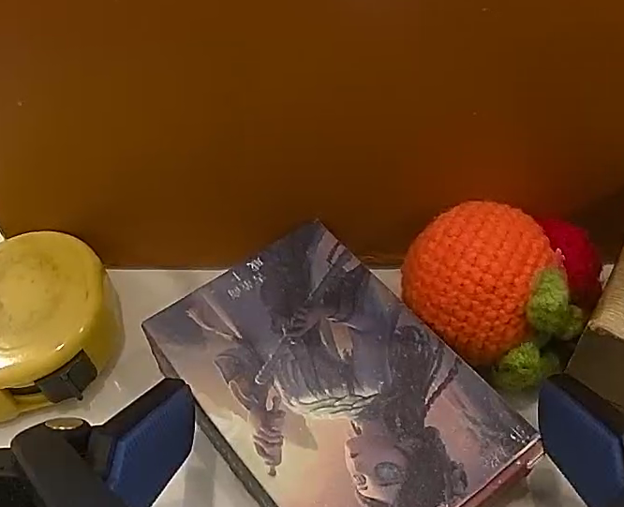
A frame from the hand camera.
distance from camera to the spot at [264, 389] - 16 cm
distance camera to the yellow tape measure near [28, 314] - 18 cm
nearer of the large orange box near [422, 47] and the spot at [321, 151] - the large orange box near [422, 47]
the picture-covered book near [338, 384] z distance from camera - 16 cm
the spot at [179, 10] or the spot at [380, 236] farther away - the spot at [380, 236]
